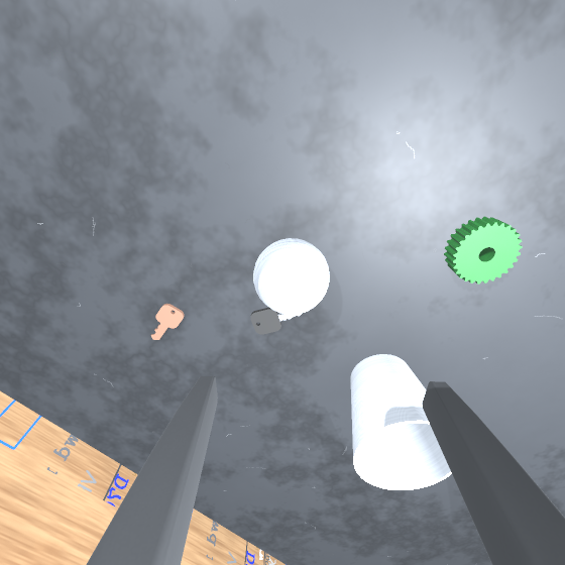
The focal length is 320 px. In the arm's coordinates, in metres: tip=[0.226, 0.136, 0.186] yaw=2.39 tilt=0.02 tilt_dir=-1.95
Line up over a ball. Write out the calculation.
Ball: at (291, 276)
Going straight down, the gripper lands at: (309, 290)
Gap right in the image ≈ -0.012 m
Gap up in the image ≈ 0.010 m
Image right, in the arm's axes = (cos(yaw), sin(yaw)) = (cos(2.39), sin(2.39)) = (-0.731, 0.683)
Image up, in the arm's axes = (-sin(yaw), cos(yaw)) = (-0.683, -0.731)
Move = gap right × image right + gap up × image up = -0.012 × (-0.731, 0.683) + 0.010 × (-0.683, -0.731) = (0.002, -0.016) m
New position = tip + move = (0.226, 0.136) + (0.002, -0.016) = (0.228, 0.120) m
Length of the move = √(0.002² + (-0.016)²) = 0.016 m
Lined up before moving (within 0.02 m)? 0.016 < 0.02, so yes
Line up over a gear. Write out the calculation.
Gear: at (490, 257)
Going straight down, the gripper lands at: (309, 290)
Gap right in the image ≈ 0.142 m
Gap up in the image ≈ 0.011 m
Image right, in the arm's axes = (cos(yaw), sin(yaw)) = (cos(2.39), sin(2.39)) = (-0.731, 0.683)
Image up, in the arm's axes = (-sin(yaw), cos(yaw)) = (-0.683, -0.731)
Move = gap right × image right + gap up × image up = 0.142 × (-0.731, 0.683) + 0.011 × (-0.683, -0.731) = (-0.111, 0.089) m
New position = tip + move = (0.226, 0.136) + (-0.111, 0.089) = (0.115, 0.225) m
Length of the move = √((-0.111)² + 0.089²) = 0.142 m
Lined up before moving (within 0.02 m)? 0.142 ≥ 0.02, so no
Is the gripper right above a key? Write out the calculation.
Key: at (268, 320)
Going straight down, the gripper lands at: (309, 290)
Gap right in the image ≈ -0.030 m
Gap up in the image ≈ -0.059 m
Image right, in the arm's axes = (cos(yaw), sin(yaw)) = (cos(2.39), sin(2.39)) = (-0.731, 0.683)
Image up, in the arm's axes = (-sin(yaw), cos(yaw)) = (-0.683, -0.731)
Move = gap right × image right + gap up × image up = -0.030 × (-0.731, 0.683) + (-0.059) × (-0.683, -0.731) = (0.062, 0.023) m
New position = tip + move = (0.226, 0.136) + (0.062, 0.023) = (0.288, 0.159) m
Length of the move = √(0.062² + 0.023²) = 0.066 m
Lined up (within 0.02 m)? 0.066 ≥ 0.02, so no
